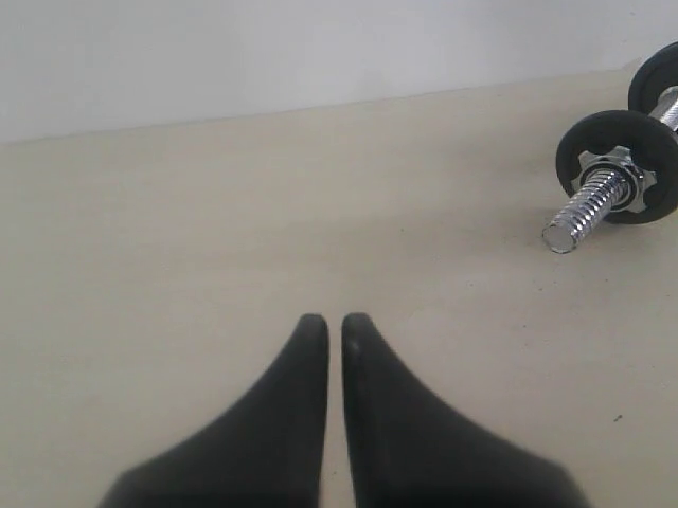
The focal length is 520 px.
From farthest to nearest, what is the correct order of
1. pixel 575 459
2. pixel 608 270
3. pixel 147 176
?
pixel 147 176, pixel 608 270, pixel 575 459

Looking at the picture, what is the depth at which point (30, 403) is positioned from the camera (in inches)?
11.34

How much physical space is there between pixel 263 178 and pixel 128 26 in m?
0.213

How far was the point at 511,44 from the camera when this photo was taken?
53.8 centimetres

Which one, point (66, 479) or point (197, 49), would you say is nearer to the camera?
point (66, 479)

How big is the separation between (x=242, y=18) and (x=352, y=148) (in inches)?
6.74

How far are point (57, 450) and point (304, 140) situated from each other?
335mm

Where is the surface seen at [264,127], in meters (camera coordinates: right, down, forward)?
(-0.075, -0.107, 0.542)

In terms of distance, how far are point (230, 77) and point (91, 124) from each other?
158mm

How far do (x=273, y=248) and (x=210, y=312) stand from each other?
0.228 feet

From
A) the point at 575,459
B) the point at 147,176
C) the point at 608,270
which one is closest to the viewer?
the point at 575,459

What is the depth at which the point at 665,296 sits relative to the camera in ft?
0.995

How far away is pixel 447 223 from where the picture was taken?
378 mm

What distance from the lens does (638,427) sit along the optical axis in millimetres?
242

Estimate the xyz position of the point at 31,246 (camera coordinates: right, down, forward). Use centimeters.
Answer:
(-23.7, 1.2, 41.0)

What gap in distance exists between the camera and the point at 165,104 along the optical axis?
1.814 ft

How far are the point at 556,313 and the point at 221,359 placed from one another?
0.634ft

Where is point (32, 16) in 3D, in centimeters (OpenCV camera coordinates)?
(-29.1, -20.5, 50.4)

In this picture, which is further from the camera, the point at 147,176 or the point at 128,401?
the point at 147,176

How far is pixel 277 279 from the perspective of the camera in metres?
0.347

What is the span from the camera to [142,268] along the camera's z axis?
37.3 centimetres

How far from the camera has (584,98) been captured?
0.519 m

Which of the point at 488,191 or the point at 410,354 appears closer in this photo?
the point at 410,354
